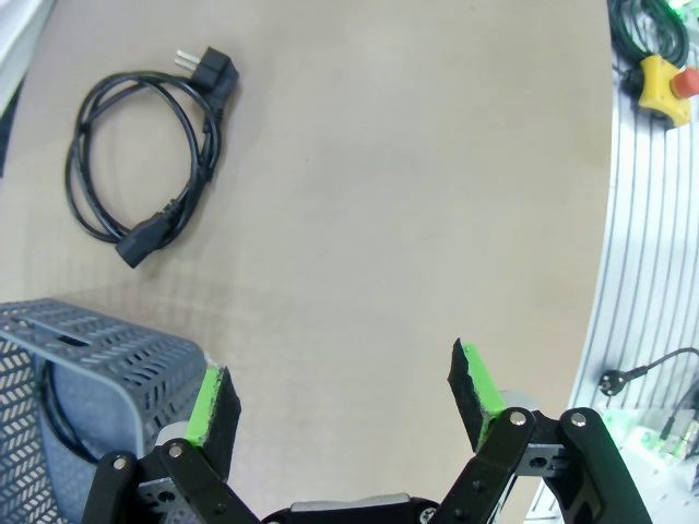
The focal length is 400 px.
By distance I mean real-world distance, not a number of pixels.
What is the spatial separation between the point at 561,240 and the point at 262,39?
29.6 cm

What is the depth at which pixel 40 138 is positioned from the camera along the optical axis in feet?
0.971

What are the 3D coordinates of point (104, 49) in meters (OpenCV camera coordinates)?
(-0.240, -0.212, 0.288)

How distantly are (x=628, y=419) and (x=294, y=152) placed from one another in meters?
0.548

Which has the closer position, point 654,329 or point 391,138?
point 391,138

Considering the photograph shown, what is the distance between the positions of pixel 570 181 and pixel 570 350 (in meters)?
0.142

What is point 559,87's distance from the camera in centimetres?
28.1

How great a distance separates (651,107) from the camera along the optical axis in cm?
38.5

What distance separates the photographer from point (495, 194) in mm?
290

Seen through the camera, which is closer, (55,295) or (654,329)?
(55,295)

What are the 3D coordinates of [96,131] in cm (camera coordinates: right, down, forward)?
(-23.3, -12.5, 29.4)

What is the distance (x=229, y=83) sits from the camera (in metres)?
0.271

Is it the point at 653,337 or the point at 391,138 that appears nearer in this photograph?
the point at 391,138

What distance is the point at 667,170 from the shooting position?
0.418 metres

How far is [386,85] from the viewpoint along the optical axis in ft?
0.938

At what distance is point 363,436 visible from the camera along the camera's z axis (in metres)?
0.306

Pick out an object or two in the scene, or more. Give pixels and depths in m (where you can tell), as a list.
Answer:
- yellow emergency-stop box [663, 84]: 0.358 m
- dark cord [55, 409]
